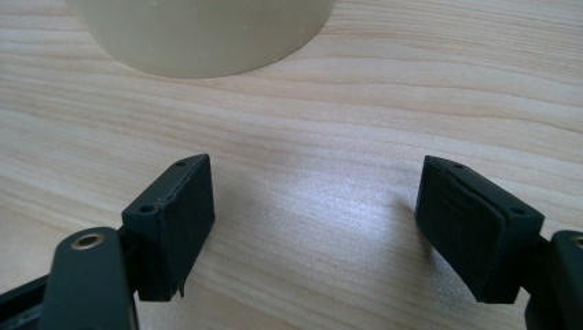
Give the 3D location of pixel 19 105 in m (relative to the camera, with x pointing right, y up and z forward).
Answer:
(-0.115, 0.025, 0.126)

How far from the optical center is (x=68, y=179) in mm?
110

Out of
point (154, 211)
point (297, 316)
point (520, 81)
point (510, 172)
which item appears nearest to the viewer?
point (154, 211)

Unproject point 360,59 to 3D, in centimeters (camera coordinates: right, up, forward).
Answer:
(3.3, 4.9, 13.9)

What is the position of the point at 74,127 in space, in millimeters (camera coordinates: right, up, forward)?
(-88, 15, 121)

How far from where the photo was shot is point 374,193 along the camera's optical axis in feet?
0.354

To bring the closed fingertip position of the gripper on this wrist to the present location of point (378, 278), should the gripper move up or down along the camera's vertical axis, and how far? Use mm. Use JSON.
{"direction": "down", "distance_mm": 29}

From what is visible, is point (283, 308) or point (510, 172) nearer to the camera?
point (283, 308)

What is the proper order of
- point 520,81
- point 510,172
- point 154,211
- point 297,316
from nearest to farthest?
point 154,211 < point 297,316 < point 510,172 < point 520,81

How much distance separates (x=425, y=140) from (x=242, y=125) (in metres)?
0.073

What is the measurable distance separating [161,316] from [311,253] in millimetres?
49

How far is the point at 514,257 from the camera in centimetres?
6.2

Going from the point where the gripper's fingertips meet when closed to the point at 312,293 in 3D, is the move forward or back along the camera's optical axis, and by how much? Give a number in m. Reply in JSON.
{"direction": "back", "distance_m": 0.020}

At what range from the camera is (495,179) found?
111mm

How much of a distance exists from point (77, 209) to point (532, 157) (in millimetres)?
171

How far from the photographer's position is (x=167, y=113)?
124 mm

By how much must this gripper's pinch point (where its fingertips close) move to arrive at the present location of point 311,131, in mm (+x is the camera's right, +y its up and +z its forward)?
(-1, 20, 8)

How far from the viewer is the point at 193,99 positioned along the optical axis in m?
0.128

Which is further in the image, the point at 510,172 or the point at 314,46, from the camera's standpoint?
the point at 314,46

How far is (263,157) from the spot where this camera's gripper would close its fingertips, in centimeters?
2.2

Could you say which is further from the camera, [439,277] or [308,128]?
[308,128]

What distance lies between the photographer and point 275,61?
13.7 cm

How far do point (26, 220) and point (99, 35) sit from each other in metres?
0.081

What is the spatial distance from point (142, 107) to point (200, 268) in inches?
2.87

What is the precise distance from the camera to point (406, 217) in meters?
0.104

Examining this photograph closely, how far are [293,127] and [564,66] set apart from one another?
0.131 m

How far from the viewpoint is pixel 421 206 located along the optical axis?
9.4 centimetres
